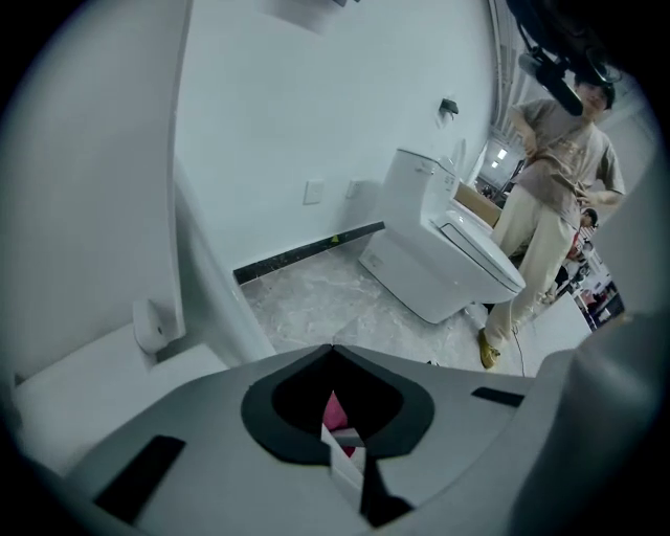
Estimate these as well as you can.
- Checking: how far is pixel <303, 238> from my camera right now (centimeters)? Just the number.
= 69.7
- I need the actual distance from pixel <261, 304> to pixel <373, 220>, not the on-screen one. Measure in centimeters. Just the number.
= 86.0
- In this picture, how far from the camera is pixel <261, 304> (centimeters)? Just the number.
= 57.6
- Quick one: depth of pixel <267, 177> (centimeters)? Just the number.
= 41.4
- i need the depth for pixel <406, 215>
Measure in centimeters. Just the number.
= 56.5
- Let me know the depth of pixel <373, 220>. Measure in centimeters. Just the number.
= 103.4
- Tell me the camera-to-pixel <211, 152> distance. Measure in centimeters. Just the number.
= 26.5
